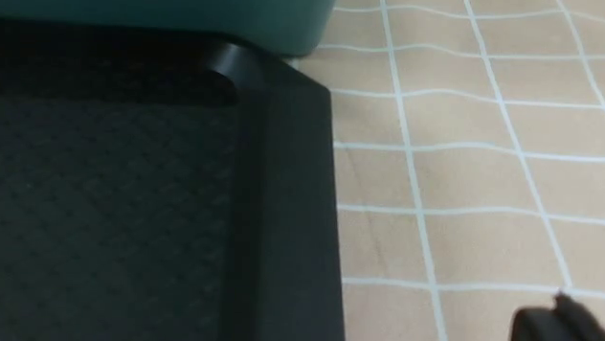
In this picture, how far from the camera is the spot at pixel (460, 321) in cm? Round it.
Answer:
32 cm from the camera.
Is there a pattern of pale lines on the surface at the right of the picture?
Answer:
Yes, pale lines cross that surface.
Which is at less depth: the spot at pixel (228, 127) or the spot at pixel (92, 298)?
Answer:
The spot at pixel (92, 298) is in front.
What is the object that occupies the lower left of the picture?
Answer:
A black tray
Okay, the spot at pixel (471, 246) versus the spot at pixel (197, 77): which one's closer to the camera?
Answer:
That would be the spot at pixel (471, 246).
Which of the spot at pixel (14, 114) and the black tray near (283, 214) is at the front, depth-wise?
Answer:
That's the black tray near (283, 214).
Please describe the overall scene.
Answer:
A black tray with a raised rim and a textured base rests on a beige surface marked with a grid of pale lines. Part of a dark teal object is visible beyond the tray, and a small dark object intrudes at the lower right corner.
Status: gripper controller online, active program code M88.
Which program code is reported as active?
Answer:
The active program code is M88.
